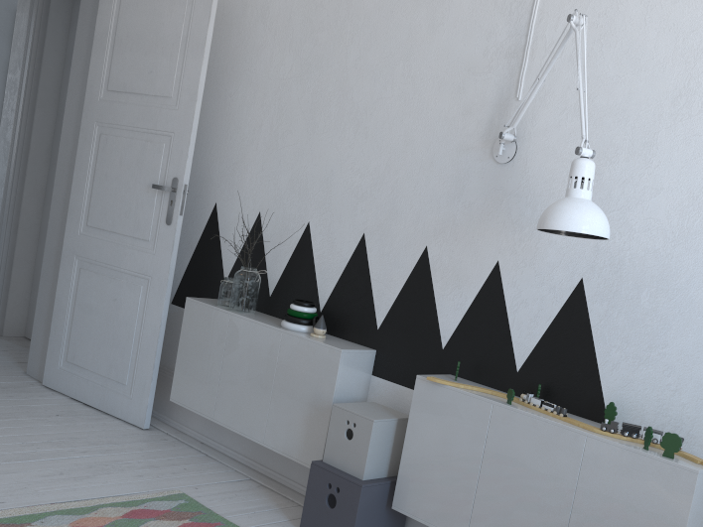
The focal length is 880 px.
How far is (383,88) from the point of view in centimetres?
331

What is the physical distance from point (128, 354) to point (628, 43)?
2.52m

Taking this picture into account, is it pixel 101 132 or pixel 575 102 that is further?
pixel 101 132

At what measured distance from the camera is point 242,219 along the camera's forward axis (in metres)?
3.80

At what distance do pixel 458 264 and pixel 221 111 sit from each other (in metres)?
1.55

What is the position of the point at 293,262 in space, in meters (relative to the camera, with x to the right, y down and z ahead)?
(-0.23, 0.00, 3.58)

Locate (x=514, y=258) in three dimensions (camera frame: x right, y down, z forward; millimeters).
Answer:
(528, -16, 2824)

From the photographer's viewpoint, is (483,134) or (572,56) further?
(483,134)

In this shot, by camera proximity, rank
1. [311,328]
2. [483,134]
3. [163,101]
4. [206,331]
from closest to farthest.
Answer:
[483,134], [311,328], [206,331], [163,101]

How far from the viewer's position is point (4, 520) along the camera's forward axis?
2676mm

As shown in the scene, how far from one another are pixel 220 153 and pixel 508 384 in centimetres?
184

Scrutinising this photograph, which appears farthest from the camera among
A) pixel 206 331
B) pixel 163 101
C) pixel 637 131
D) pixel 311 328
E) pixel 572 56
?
pixel 163 101

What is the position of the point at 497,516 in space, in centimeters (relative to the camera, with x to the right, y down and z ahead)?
(44, 75, 257)

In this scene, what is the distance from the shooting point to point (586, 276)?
2634 millimetres

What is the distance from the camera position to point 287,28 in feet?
12.2

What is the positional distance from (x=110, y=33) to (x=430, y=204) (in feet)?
6.48

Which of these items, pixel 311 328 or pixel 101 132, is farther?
pixel 101 132

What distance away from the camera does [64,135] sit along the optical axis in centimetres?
447

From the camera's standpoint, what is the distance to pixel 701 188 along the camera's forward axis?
7.89 ft

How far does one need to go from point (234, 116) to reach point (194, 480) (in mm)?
1587

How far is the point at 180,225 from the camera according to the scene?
12.7 ft

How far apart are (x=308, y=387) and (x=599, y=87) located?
145 cm

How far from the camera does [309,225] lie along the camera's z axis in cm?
353
